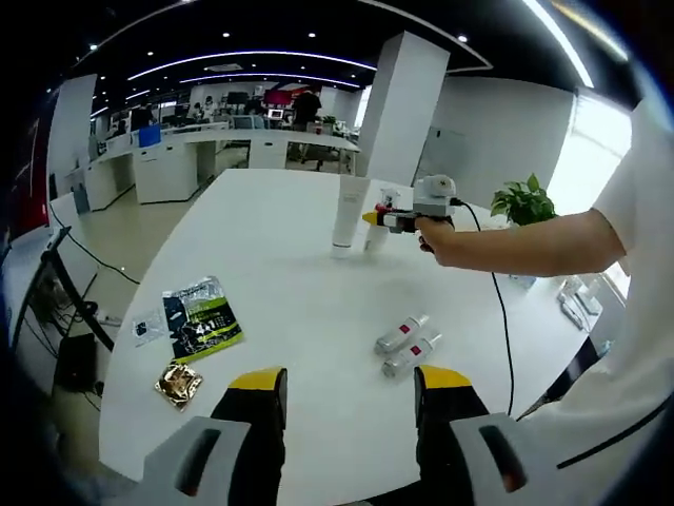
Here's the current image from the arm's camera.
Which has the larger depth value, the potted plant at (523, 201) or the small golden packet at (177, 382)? potted plant
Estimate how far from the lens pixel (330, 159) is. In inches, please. 121.8
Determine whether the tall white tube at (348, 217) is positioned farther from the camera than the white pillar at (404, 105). No.
